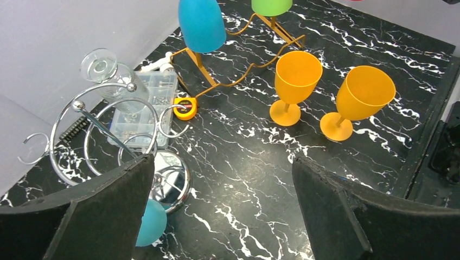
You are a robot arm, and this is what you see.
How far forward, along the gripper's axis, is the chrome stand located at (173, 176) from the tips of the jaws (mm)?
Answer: The chrome stand located at (173, 176): 172 mm.
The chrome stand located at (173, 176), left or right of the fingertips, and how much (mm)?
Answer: 112 mm left or so.
